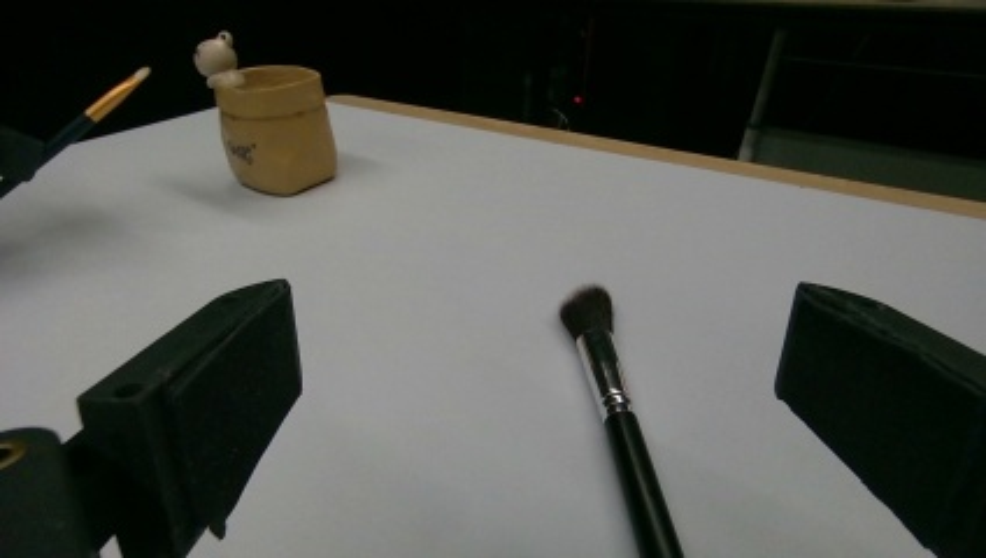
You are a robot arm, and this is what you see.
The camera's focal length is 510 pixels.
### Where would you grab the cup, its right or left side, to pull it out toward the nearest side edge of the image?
left

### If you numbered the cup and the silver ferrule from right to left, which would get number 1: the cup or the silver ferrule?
the silver ferrule

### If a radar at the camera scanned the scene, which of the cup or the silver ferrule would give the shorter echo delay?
the silver ferrule

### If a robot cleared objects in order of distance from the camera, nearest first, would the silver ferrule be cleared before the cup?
yes

